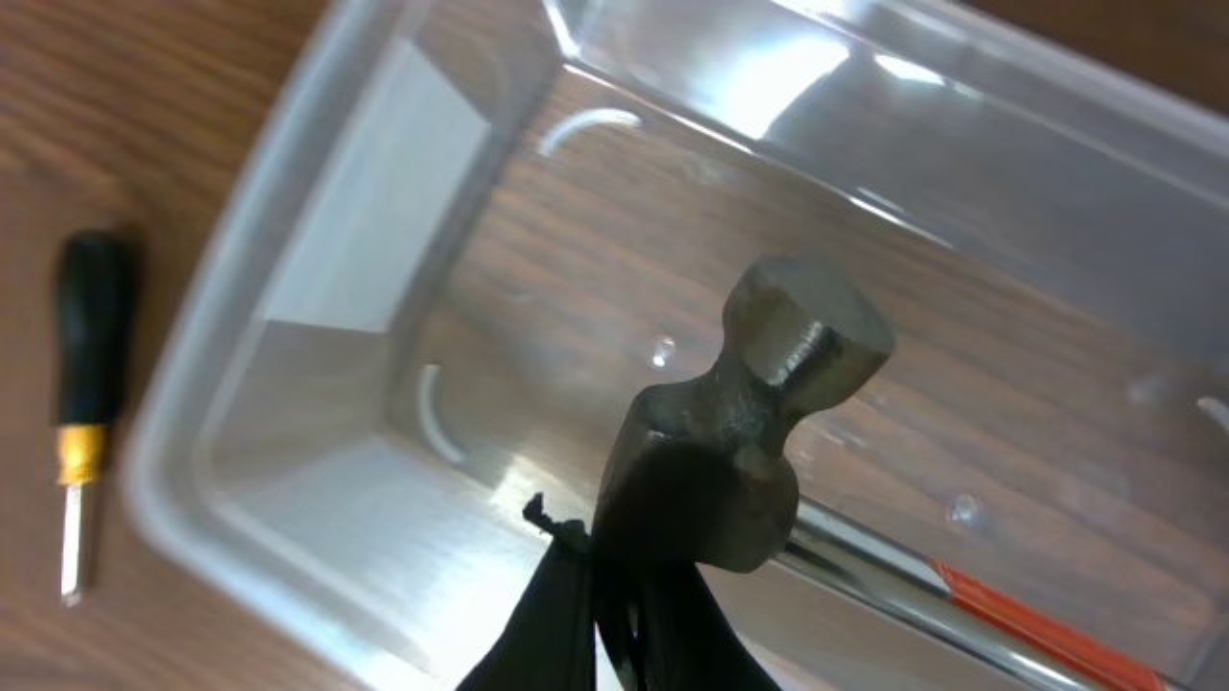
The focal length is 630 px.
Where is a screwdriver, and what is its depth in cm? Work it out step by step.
Location: (96, 285)
Edges: (78, 602), (99, 232)
Size in the image = √((99 - 78)² + (602 - 232)²) = 371 px
Real size ≈ 15.2 cm
Distance from the camera = focal length · real size / size in the image = 630 · 15.2 / 371 = 25.8 cm
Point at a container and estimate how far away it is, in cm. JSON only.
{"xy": [534, 164], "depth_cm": 23.1}
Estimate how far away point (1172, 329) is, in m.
0.206
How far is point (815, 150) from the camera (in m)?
0.218
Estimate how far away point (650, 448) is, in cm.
7.4
